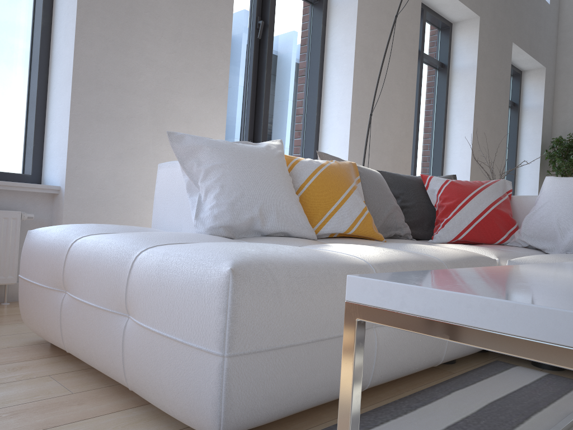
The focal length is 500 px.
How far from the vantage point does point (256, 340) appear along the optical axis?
1021mm

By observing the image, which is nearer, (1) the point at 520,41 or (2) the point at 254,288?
(2) the point at 254,288

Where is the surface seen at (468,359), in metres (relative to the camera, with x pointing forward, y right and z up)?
(1.96, 0.72, -0.57)

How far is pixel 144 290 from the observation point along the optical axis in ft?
3.91

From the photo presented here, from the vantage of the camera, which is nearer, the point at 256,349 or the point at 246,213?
the point at 256,349

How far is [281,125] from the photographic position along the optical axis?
4252 mm

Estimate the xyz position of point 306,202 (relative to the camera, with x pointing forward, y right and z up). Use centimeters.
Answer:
(211, 9, 5)

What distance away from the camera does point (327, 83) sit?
437 centimetres

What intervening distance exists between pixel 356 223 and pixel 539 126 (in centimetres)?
650

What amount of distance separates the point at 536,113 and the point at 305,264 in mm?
7521

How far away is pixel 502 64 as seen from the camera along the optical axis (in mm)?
6318

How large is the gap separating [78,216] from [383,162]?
9.20 ft

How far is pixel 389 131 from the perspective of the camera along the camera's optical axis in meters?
4.58

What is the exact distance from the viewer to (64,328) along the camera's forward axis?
154 cm

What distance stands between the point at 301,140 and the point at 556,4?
576 cm

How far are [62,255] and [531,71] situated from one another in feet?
25.7

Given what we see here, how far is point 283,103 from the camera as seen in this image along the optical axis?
426 centimetres

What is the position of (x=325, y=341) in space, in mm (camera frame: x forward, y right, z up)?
(1170, 92, -298)

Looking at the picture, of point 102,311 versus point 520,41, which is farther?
point 520,41

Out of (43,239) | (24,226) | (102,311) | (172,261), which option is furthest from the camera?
(24,226)

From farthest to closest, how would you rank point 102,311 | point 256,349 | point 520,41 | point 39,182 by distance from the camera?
1. point 520,41
2. point 39,182
3. point 102,311
4. point 256,349

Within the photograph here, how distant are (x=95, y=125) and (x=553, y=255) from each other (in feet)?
7.40

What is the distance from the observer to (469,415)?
4.39ft
